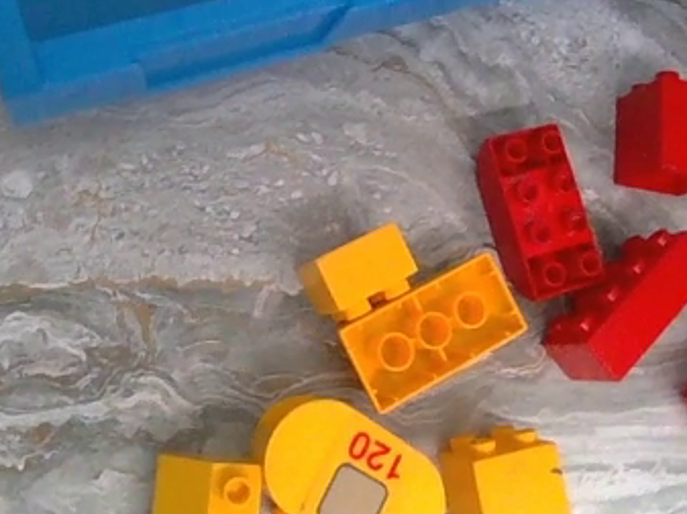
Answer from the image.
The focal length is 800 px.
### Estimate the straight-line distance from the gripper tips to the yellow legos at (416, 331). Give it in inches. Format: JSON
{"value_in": 7.5}

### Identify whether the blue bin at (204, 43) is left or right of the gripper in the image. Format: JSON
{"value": "left"}

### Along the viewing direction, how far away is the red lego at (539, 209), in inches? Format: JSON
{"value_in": 11.9}

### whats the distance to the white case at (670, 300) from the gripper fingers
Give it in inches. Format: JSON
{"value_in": null}

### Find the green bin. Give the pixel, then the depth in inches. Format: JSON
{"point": null, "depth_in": null}

